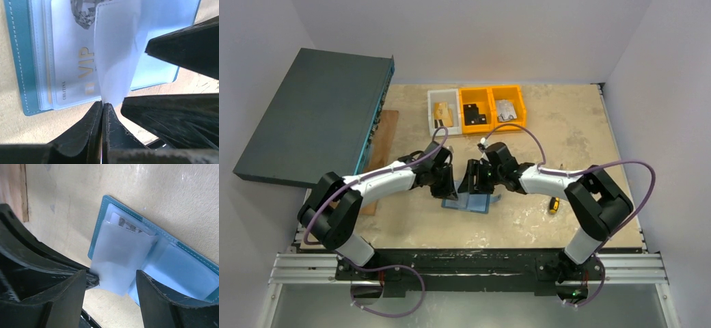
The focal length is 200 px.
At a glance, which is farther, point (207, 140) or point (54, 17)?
point (54, 17)

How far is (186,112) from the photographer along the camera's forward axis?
9.1 cm

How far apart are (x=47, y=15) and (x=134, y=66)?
8.2cm

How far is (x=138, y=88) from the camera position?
0.21 m

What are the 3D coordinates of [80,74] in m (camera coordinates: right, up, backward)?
(-0.024, 0.006, -0.166)

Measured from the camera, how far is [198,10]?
0.19 meters

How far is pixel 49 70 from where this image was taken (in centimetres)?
15.2

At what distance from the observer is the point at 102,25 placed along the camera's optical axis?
5.47 inches

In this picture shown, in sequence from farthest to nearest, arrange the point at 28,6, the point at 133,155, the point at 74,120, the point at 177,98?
the point at 74,120 → the point at 28,6 → the point at 177,98 → the point at 133,155

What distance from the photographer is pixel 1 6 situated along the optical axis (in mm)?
117

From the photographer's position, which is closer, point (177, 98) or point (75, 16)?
point (177, 98)

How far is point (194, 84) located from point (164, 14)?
0.13 metres

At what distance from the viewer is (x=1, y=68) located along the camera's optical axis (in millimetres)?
138

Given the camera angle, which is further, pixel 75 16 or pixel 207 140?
pixel 75 16

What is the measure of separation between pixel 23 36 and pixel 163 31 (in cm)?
11.7

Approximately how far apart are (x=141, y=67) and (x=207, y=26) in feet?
0.27

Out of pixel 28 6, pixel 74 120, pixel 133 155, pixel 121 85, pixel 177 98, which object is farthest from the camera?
pixel 74 120

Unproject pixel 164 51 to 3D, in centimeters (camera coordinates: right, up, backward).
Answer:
(3.9, 2.2, -14.4)

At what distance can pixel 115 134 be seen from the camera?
87mm

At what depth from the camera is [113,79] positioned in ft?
0.49

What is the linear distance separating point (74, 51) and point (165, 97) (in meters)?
0.08

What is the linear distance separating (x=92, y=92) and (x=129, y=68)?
0.138 feet

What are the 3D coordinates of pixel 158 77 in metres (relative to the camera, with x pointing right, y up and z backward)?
(0.052, 0.005, -0.212)
